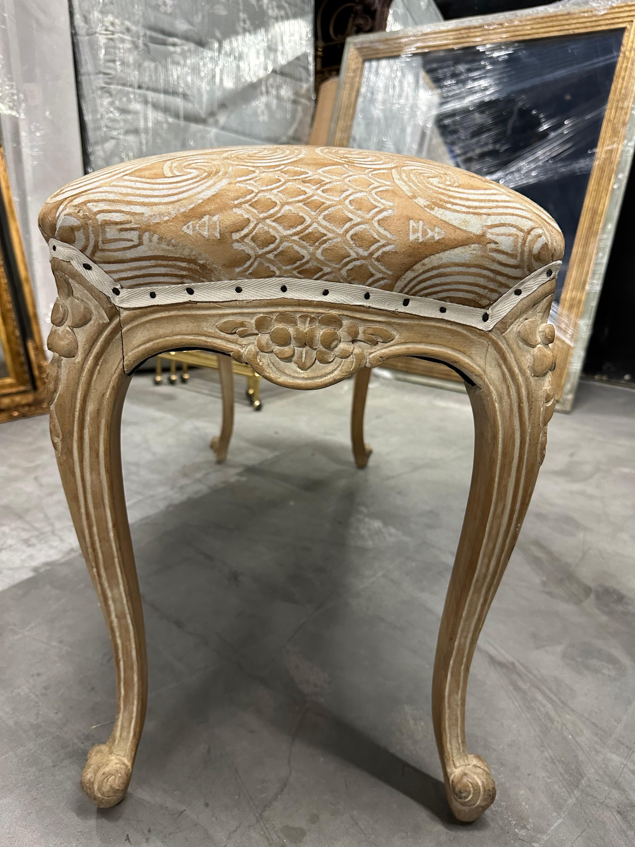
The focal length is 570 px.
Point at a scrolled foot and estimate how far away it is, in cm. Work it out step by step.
Location: (106, 777)
Opposite edges: (104, 744), (107, 808)
Span in pixels = √((107 − 104)² + (808 − 744)²) = 64 px
Actual span ≈ 6.2 cm
Distance from the camera = focal length × actual span ÷ span in pixels = 570 × 6.2 ÷ 64 = 55.2 cm
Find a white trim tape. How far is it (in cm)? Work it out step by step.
Location: (299, 293)
Opposite edges: (49, 251), (553, 280)
Span in pixels = √((553 − 49)² + (280 − 251)²) = 505 px
Actual span ≈ 41.2 cm
Distance from the camera = focal length × actual span ÷ span in pixels = 570 × 41.2 ÷ 505 = 46.5 cm
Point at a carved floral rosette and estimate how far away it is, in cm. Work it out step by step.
Location: (305, 342)
Opposite edges: (218, 330), (391, 340)
Span in pixels = √((391 − 218)² + (340 − 330)²) = 173 px
Actual span ≈ 14.5 cm
Distance from the camera = focal length × actual span ÷ span in pixels = 570 × 14.5 ÷ 173 = 47.8 cm
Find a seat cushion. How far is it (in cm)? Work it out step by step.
Location: (306, 222)
Opposite edges: (44, 209), (560, 234)
Span in pixels = √((560 − 44)² + (234 − 209)²) = 517 px
Actual span ≈ 40.4 cm
Distance from the camera = focal length × actual span ÷ span in pixels = 570 × 40.4 ÷ 517 = 44.5 cm
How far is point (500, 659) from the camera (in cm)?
78.9
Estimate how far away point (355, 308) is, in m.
0.474
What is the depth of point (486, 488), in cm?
51.7
